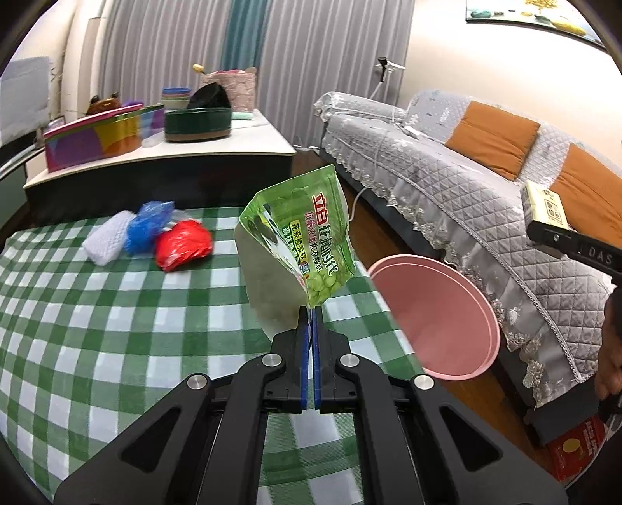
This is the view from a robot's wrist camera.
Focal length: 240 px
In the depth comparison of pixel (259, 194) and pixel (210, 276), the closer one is pixel (259, 194).
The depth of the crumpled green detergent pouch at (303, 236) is 0.161 m.
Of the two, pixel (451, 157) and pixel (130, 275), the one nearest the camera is pixel (130, 275).
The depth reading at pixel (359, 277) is 0.292 m.
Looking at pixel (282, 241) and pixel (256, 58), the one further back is pixel (256, 58).
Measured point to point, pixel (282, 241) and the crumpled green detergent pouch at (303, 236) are 0.037 m apart.
